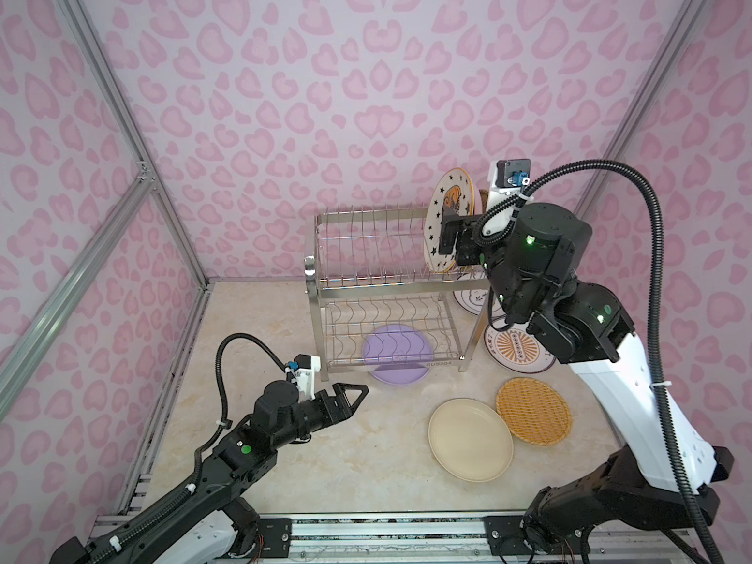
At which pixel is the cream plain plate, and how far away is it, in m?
(468, 439), 0.868 m
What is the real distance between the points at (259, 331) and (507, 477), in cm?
76.0
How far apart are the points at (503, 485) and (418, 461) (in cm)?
19.4
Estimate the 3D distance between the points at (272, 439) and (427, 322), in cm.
61.6
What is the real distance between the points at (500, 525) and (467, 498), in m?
0.079
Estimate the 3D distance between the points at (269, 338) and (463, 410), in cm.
57.8
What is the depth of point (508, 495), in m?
0.808
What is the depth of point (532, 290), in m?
0.402
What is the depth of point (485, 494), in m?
0.803
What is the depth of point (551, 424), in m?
0.889
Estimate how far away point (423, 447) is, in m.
0.870
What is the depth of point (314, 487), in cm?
81.4
